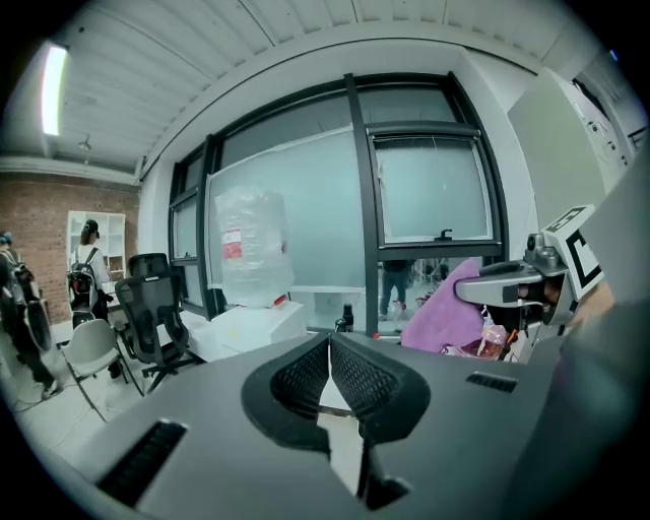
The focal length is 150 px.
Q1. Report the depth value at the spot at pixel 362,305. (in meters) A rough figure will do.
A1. Close to 1.13 m.

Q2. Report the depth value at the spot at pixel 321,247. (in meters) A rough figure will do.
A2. Close to 1.08 m.

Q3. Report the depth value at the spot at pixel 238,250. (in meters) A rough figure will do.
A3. Close to 0.47 m.

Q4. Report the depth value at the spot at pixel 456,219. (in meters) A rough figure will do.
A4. Close to 0.80 m.

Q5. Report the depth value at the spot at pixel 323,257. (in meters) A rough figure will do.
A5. Close to 1.08 m.

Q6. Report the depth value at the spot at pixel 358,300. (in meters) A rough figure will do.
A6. Close to 1.14 m.

